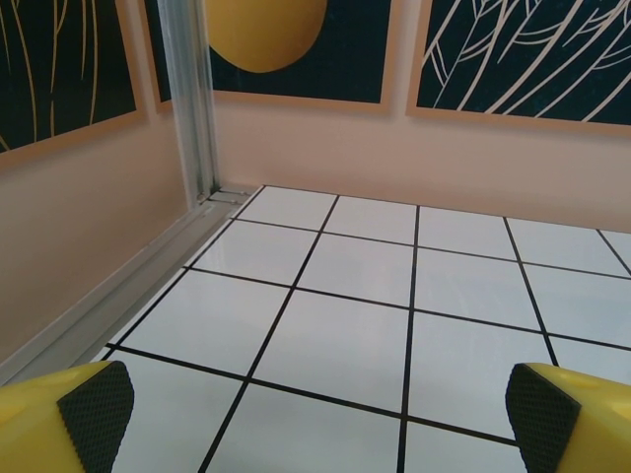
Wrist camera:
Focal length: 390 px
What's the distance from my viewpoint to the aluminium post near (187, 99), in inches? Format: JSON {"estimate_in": 18.6}
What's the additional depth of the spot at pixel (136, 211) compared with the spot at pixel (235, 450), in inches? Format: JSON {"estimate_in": 8.7}
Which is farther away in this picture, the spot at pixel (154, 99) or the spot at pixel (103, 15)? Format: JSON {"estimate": "spot at pixel (154, 99)"}
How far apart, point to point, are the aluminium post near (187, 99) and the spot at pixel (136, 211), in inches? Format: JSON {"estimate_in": 6.0}
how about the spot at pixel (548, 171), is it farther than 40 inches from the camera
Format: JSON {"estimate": false}
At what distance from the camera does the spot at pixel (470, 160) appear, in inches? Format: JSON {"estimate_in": 17.9}
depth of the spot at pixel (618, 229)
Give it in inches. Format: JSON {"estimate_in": 17.5}
